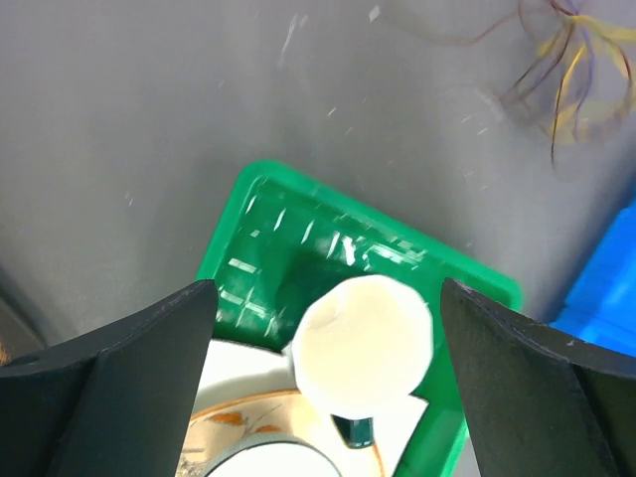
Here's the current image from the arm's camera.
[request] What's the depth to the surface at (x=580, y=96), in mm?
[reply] The camera is 394 millimetres from the surface at (x=580, y=96).
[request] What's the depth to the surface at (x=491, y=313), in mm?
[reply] The camera is 105 millimetres from the surface at (x=491, y=313).
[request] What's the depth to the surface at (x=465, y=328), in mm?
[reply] The camera is 121 millimetres from the surface at (x=465, y=328).
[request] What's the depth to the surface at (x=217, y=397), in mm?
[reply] The camera is 288 millimetres from the surface at (x=217, y=397).
